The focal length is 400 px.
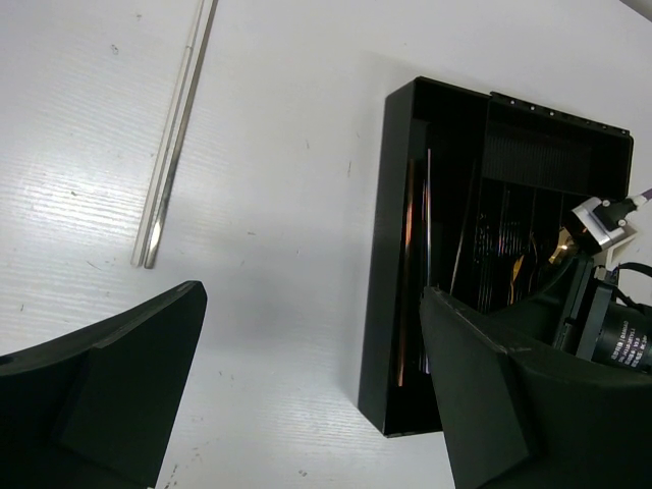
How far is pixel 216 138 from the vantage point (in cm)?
33.8

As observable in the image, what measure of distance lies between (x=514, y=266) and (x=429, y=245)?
0.371 ft

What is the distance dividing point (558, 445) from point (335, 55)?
14.82 inches

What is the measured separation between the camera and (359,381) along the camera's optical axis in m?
0.398

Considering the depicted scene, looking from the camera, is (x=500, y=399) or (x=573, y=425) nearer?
(x=573, y=425)

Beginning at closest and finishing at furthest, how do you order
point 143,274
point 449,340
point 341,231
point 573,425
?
point 573,425, point 449,340, point 143,274, point 341,231

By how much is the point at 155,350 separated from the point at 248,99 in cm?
28.5

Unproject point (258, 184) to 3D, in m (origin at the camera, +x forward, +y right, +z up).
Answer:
(0.353, -0.060, 0.056)

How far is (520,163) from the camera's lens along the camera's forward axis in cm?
45.5

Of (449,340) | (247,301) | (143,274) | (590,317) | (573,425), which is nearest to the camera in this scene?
(573,425)

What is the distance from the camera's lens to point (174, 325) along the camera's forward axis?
0.401ft

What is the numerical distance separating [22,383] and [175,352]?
6.2 cm

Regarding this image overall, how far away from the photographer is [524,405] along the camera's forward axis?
7.3cm

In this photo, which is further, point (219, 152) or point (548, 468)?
point (219, 152)

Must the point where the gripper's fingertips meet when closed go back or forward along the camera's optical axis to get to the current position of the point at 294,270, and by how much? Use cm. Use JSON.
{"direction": "forward", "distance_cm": 21.9}

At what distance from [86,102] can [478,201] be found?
1.125 feet

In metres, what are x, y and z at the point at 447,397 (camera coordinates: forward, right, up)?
(0.117, 0.036, -0.044)

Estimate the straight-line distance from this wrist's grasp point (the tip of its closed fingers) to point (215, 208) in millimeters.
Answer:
216

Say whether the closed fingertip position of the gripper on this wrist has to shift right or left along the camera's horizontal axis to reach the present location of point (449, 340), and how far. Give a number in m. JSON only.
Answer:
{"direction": "right", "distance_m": 0.042}

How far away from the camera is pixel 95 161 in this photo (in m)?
0.306

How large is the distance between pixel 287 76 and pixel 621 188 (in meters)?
0.398

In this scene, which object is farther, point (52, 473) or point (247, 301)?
point (247, 301)

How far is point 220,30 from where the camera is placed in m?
0.335

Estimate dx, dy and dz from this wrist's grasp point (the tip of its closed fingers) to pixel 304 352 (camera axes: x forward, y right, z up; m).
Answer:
(0.226, -0.015, -0.082)

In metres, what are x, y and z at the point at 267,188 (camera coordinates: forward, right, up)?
(0.356, -0.052, 0.053)

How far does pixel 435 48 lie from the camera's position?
16.19 inches

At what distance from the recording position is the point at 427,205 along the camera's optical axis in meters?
0.410
